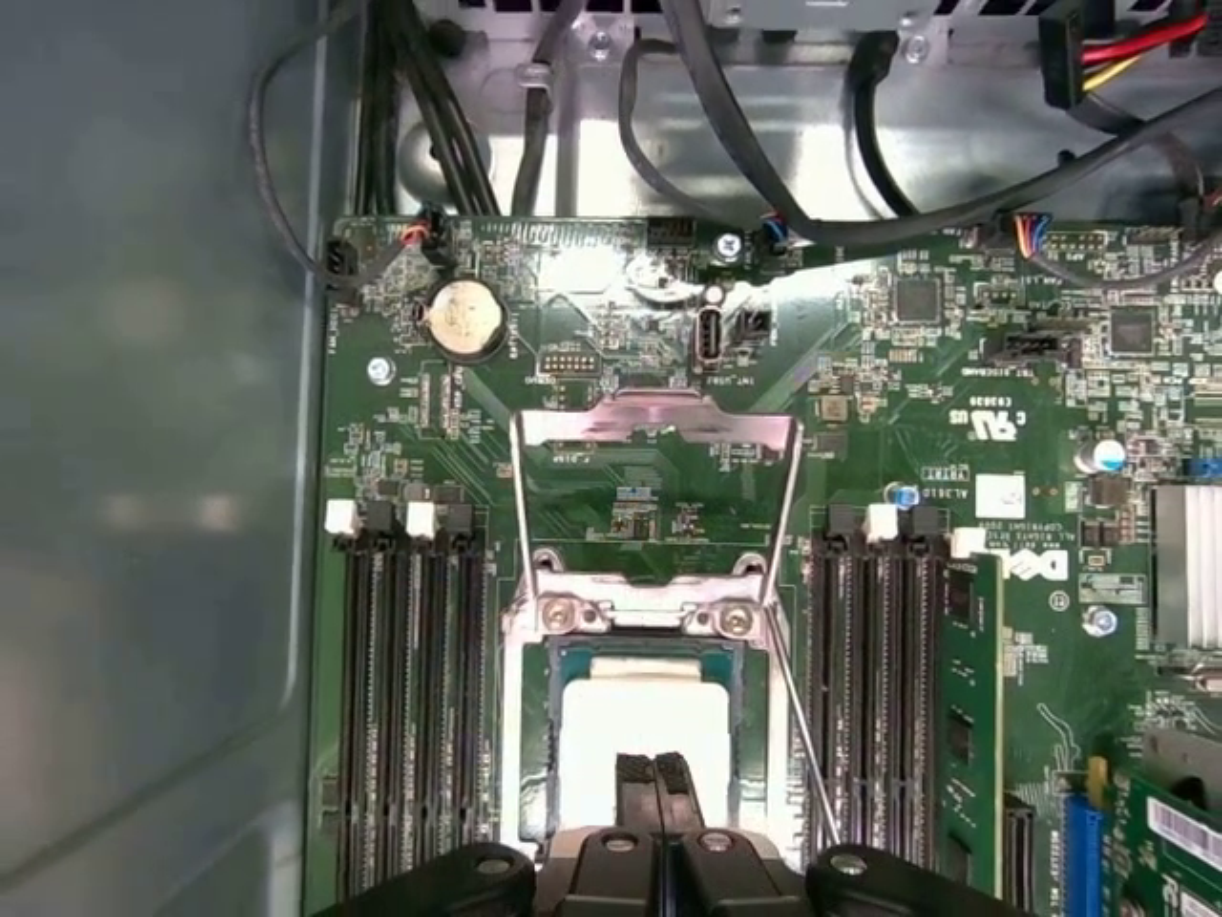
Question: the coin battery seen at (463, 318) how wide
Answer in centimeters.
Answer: Around 2.3 centimeters across.

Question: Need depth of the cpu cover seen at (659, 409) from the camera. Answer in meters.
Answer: It's about 0.205 meters away.

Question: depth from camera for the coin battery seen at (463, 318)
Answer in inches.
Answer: The depth is 8.0 inches.

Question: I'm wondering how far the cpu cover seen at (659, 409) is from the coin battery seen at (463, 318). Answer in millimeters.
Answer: Roughly 58 millimeters.

